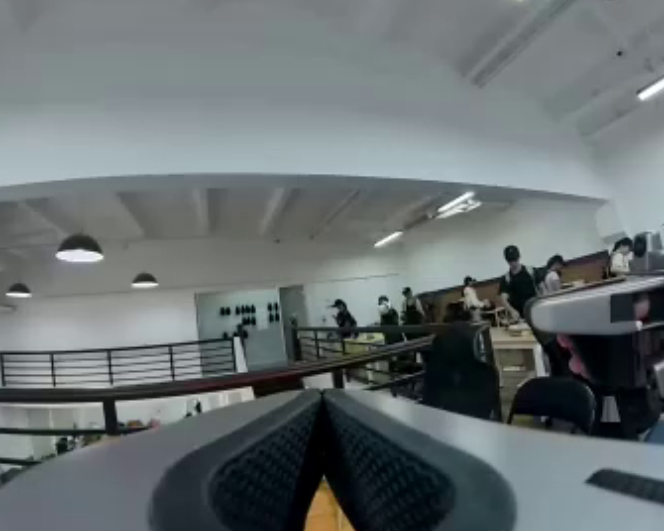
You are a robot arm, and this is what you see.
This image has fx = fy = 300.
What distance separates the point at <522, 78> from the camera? 2.87 metres.
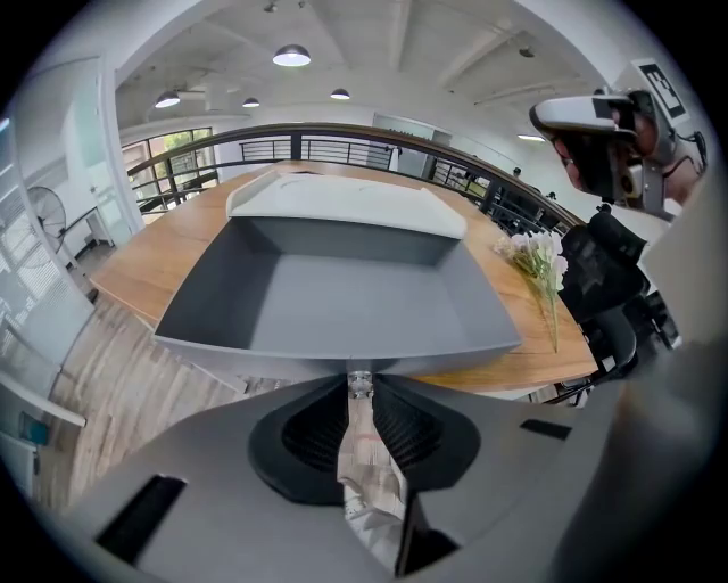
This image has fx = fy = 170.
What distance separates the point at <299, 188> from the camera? 0.18 metres.
